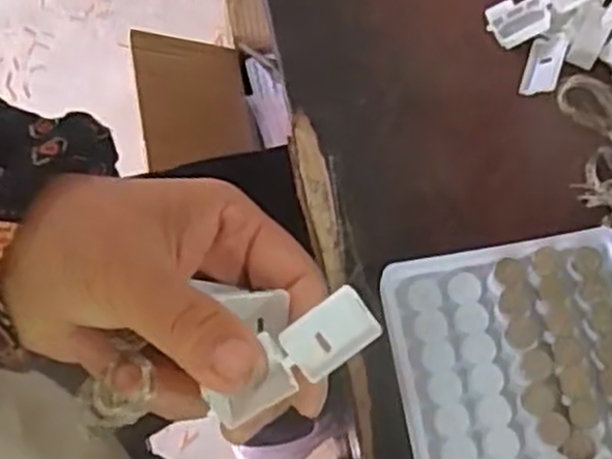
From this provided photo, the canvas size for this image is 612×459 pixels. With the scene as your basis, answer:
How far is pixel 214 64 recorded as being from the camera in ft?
3.147

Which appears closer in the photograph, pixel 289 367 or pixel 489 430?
pixel 289 367

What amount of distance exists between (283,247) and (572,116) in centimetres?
15.9

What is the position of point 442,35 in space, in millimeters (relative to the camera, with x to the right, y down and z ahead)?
(63, -90, 362)

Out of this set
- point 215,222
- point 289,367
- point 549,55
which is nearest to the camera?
point 289,367

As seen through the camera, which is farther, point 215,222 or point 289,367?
point 215,222

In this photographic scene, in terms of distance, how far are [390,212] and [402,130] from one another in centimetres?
4.0

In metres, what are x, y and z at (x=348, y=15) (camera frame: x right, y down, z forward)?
(0.020, -0.100, 0.366)

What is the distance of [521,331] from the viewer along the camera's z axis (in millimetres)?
302

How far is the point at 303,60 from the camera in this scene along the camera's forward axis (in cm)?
36.3

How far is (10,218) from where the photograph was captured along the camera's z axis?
255mm

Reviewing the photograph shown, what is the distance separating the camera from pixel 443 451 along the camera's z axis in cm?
29.3

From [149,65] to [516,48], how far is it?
655 millimetres

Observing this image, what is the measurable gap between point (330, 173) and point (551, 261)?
0.099m

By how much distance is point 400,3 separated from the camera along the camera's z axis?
1.202ft

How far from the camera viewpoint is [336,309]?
0.792 feet

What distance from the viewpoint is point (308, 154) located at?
350mm

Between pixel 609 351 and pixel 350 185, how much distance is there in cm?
12.5

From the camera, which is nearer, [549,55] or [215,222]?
[215,222]

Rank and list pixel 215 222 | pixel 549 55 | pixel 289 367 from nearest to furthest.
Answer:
1. pixel 289 367
2. pixel 215 222
3. pixel 549 55

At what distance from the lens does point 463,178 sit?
34.8 cm

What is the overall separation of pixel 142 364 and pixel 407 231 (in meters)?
0.133

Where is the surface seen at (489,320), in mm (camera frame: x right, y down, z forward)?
(70, 34, 305)
